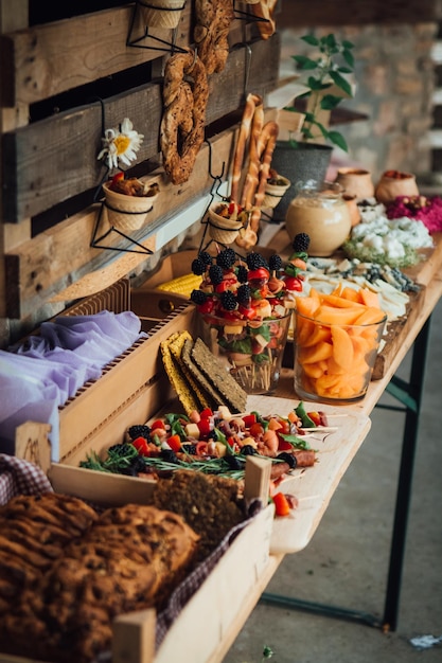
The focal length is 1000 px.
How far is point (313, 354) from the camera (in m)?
2.666
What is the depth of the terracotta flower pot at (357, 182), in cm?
424.2
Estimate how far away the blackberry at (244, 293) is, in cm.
260.7
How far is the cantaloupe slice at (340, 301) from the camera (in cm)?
278.5
